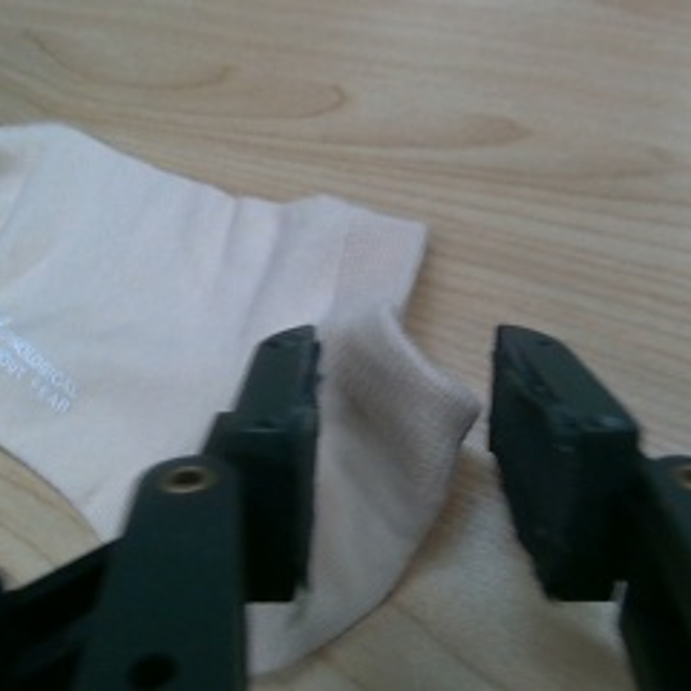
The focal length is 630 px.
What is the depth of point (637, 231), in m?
0.13
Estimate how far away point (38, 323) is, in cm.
15.7
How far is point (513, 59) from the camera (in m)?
0.16
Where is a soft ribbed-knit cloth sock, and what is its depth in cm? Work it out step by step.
Pixel: (70, 306)
Edge pixels: (52, 483), (276, 205)
Apparent size = √((276 − 52)² + (483 − 205)²) = 357 px
True size ≈ 8.2 cm
Depth = focal length × true size ÷ apparent size = 630 × 8.2 ÷ 357 = 14.5 cm
